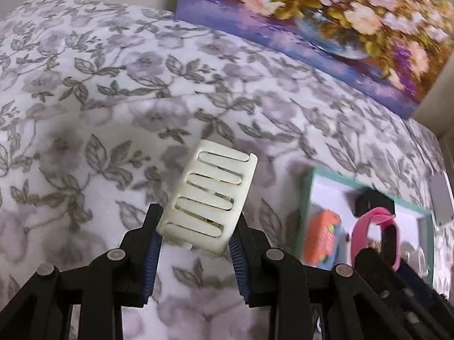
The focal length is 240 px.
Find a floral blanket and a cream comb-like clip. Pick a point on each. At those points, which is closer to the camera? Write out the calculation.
Floral blanket: at (40, 148), depth ≈ 25.1 cm
Cream comb-like clip: at (202, 211), depth ≈ 9.5 cm
Comparison: 9.5 < 25.1
Closer: cream comb-like clip
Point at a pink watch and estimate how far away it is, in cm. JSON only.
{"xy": [380, 216], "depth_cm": 13.3}
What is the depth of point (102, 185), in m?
0.242
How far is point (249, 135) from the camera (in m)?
0.301
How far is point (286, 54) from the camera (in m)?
0.414
